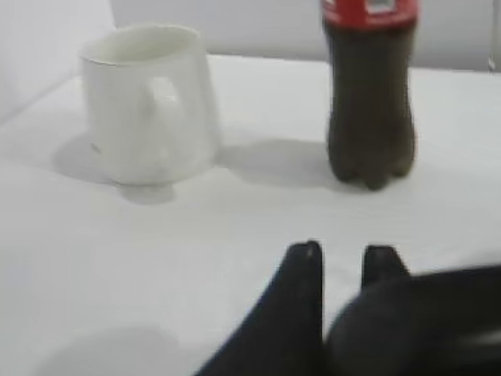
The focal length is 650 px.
> How much distance separates the camera from the white mug? Use cm.
40.7cm
> Measure the straight-line distance from the cola bottle at (368, 66) to the white mug at (157, 100). Use cm.
13.5cm
> Would the white mug go between two walls 6cm apart?
no
> Report the depth value at the cola bottle. Use cm.
40.1cm
